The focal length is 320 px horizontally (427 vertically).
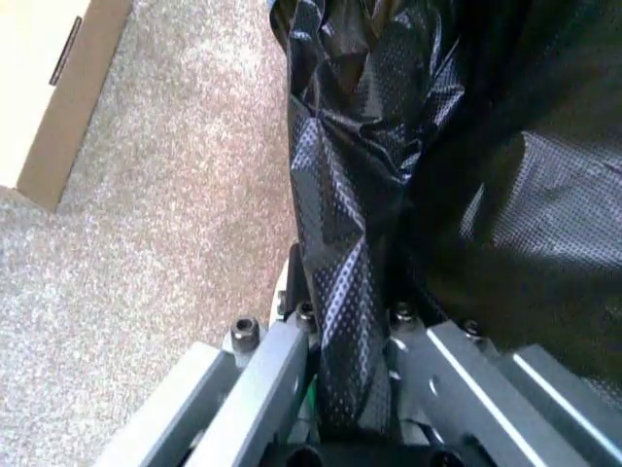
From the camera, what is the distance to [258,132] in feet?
1.128

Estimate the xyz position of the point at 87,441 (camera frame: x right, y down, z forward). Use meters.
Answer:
(-0.187, 0.129, 0.261)

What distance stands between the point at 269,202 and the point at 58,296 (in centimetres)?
19.9

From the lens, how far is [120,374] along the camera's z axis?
0.275 m

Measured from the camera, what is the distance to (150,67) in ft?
1.041

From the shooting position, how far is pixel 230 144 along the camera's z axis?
33.3 cm

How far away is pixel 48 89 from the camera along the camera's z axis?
0.236 meters

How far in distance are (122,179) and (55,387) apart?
14.5 cm

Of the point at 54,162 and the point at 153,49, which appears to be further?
the point at 153,49

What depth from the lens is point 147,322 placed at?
0.287m

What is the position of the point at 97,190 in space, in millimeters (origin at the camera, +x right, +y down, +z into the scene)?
(-197, -32, 289)

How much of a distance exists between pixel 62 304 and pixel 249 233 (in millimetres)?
169

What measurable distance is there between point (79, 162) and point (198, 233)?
0.116m

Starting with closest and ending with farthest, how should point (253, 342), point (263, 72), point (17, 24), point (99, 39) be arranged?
point (253, 342), point (17, 24), point (99, 39), point (263, 72)

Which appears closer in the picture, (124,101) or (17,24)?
(17,24)

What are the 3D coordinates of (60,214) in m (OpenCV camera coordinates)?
(-0.222, -0.014, 0.276)

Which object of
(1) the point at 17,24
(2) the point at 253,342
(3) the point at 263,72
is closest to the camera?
(2) the point at 253,342

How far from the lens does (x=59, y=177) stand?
268mm

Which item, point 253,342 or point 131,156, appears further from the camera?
point 131,156

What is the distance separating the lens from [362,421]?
0.084 meters

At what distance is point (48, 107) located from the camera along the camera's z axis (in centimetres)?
23.7

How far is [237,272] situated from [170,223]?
0.074 metres

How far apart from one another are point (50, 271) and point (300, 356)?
28.9cm
